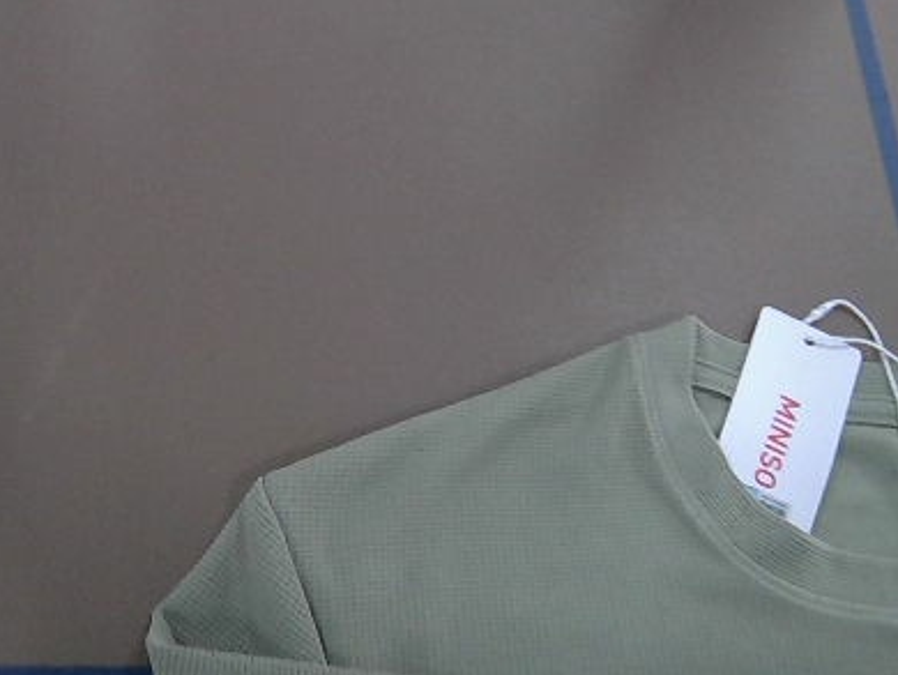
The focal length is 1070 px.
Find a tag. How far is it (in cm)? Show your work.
Pixel: (793, 395)
Opposite edges: (733, 401), (838, 435)
Apparent span = sqrt((838 - 733)**2 + (435 - 401)**2) = 110 px
Physical span ~ 4.0 cm
Distance = focal length * physical span / apparent span = 1070 * 4.0 / 110 = 38.9 cm
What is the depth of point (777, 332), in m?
0.40
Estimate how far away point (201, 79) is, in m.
0.40
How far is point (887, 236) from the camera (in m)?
0.43
